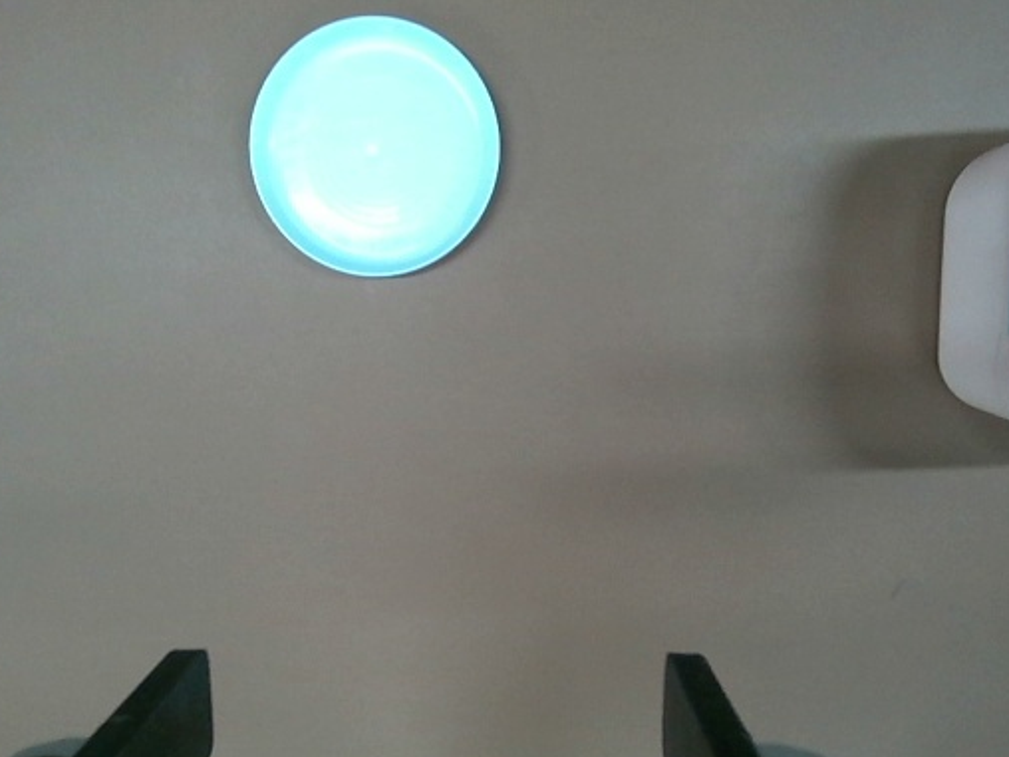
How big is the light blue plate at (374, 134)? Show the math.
True size ≈ 18.5 cm
Edges: (284, 55), (465, 236)
Size in the image = √((465 − 284)² + (236 − 55)²) = 256 px
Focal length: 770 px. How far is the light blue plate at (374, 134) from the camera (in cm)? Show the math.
Depth = focal length × true size / size in the image = 770 × 18.5 / 256 = 55.6 cm
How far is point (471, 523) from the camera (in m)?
0.627
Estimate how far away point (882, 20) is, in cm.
56.2
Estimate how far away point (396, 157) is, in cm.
57.6
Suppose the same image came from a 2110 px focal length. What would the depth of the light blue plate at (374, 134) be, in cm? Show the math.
Depth = focal length × true size / size in the image = 2110 × 18.5 / 256 = 152.5 cm
